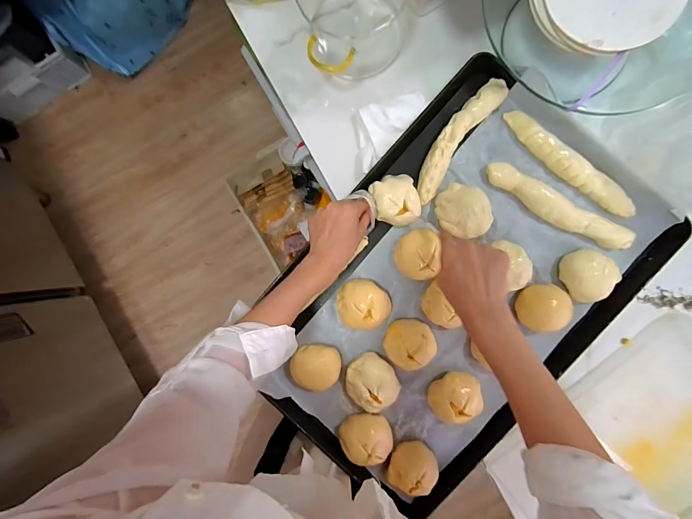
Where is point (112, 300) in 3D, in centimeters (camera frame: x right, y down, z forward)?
(-93.8, 16.4, 140.3)

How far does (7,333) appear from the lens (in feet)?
3.079

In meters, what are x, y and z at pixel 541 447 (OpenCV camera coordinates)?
(0.173, 0.167, 0.309)

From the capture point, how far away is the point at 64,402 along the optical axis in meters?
1.070

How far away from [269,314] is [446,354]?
0.275 m

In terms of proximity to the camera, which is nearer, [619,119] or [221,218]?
[619,119]

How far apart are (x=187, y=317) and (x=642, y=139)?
57.42 inches

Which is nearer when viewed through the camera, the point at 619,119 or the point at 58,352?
the point at 619,119

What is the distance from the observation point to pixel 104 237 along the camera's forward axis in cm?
141.7

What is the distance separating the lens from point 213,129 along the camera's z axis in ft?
4.626

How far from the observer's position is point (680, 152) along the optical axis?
0.494 metres

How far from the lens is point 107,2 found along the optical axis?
1.243 meters

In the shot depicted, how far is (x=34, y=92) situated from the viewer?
4.598 feet

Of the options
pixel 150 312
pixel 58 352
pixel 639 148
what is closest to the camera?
pixel 639 148

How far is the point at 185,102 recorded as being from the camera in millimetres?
1426

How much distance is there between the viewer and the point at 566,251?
517 mm

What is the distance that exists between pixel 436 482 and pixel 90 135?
175.0 cm

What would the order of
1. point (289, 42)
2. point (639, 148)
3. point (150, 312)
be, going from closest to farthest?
point (639, 148)
point (289, 42)
point (150, 312)

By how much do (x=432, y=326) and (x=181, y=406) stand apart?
1.158ft

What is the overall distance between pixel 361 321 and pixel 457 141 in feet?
0.976

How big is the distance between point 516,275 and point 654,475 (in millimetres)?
360

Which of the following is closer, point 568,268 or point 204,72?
point 568,268

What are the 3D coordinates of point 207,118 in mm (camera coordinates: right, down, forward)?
(-560, -571, 1413)
